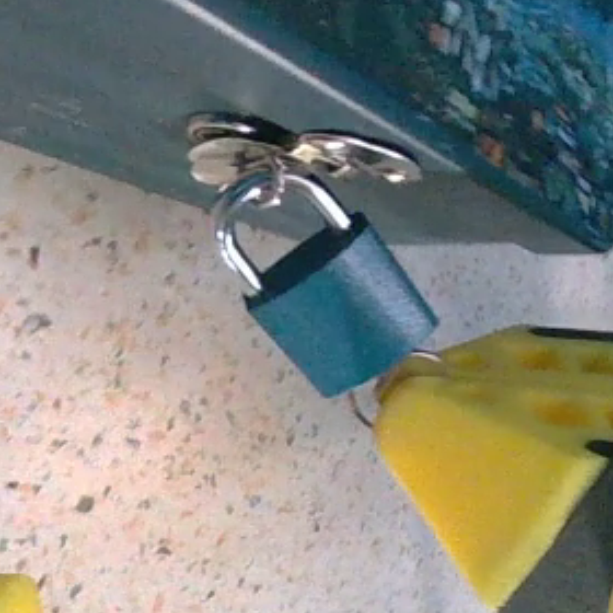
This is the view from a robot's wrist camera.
The estimated width of the padlock is 2.3 centimetres.
